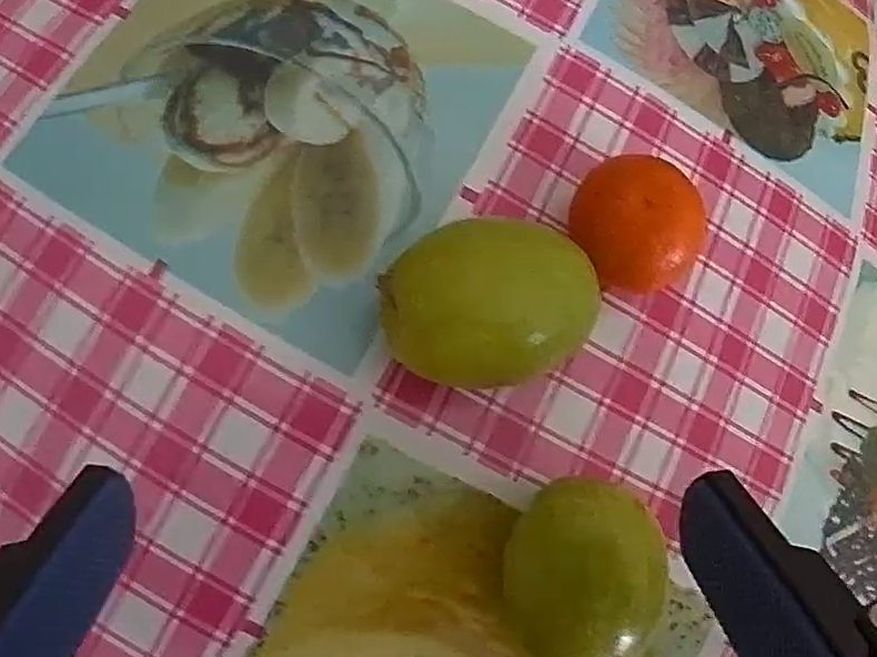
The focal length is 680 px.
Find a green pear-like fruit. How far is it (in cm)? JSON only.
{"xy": [487, 301], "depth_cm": 13.9}
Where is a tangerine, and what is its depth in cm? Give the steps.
Location: (635, 216)
Edge pixels: (602, 163), (675, 278)
Apparent span = sqrt((675 - 602)^2 + (278 - 163)^2) = 136 px
Actual span: about 3.4 cm
Distance = focal length * actual span / apparent span = 680 * 3.4 / 136 = 17.0 cm
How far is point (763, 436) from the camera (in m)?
0.175
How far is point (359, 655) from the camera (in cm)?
14.4
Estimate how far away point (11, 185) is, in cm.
16.1
